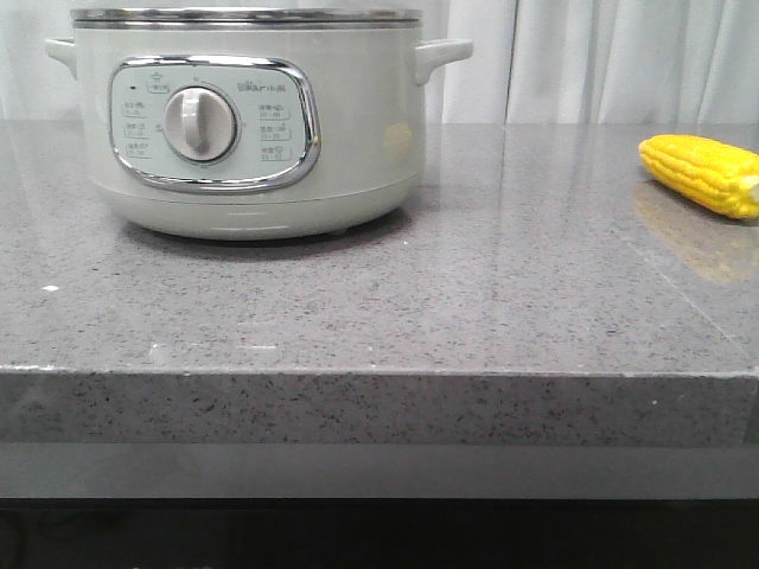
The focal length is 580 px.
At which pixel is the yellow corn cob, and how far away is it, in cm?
(715, 176), 41.8 cm
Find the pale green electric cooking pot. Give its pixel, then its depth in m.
(206, 123), 0.316 m
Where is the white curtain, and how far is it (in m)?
(529, 62), 0.801 m
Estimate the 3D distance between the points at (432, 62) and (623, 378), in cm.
24.2
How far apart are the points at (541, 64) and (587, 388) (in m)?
0.67
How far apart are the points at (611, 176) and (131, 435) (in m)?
0.78
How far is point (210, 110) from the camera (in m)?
0.32
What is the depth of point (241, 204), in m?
0.34
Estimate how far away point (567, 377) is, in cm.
25.2
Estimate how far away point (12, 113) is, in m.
0.84
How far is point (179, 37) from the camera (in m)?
0.31
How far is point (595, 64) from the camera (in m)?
0.83
